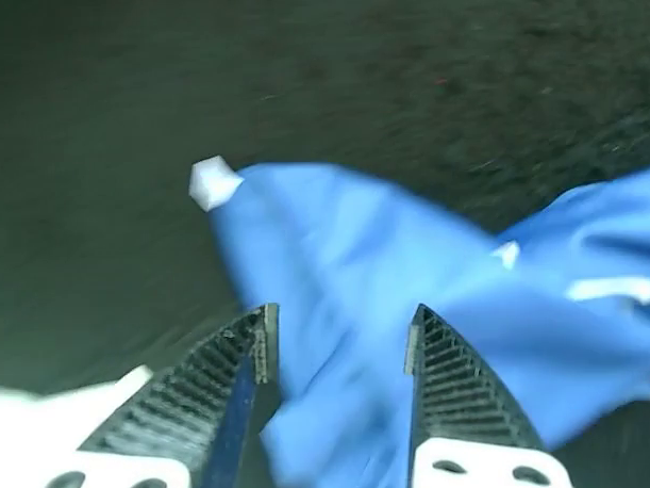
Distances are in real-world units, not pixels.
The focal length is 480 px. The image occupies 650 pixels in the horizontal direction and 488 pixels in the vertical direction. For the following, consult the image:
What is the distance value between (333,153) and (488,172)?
0.230 feet

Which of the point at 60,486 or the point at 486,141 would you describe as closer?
the point at 60,486

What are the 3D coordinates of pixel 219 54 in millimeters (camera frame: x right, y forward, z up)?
(-43, 196, 77)

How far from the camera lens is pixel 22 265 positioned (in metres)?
0.215

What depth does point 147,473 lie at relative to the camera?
72 millimetres

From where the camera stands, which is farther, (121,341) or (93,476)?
(121,341)

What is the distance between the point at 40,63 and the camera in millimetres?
201

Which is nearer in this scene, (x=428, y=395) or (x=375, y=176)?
(x=428, y=395)

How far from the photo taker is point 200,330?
22.0cm

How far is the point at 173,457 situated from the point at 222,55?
0.162 meters

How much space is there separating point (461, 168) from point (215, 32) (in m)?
0.119

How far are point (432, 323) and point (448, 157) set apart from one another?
0.117 meters

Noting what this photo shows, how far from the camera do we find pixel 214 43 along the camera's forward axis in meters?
0.195

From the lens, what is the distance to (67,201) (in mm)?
211

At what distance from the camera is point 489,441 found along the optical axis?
83 mm

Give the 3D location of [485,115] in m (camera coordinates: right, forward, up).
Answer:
(0.070, 0.214, 0.056)

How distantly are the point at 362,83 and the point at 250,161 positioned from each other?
59mm

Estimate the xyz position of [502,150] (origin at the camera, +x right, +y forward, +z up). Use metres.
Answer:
(0.079, 0.217, 0.041)

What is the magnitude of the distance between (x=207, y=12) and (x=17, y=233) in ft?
0.414

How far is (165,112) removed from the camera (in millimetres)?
200

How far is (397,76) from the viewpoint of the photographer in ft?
0.687
